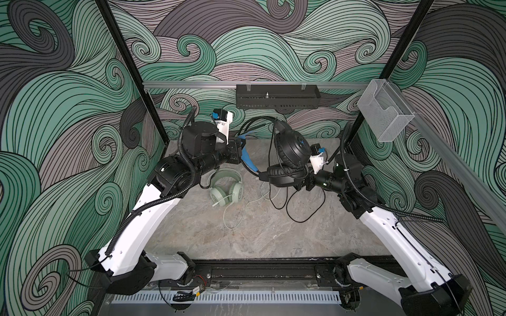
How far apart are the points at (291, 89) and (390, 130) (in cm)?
47.7
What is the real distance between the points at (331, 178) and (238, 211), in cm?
49.9
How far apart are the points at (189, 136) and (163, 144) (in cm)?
98.9
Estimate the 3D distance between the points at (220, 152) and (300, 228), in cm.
60.5
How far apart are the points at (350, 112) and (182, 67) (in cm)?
96.5
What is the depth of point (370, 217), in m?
0.480
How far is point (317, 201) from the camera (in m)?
0.969
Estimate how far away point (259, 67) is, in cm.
93.1
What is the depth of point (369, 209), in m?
0.487
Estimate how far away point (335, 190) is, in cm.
58.8
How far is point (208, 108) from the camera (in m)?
1.121
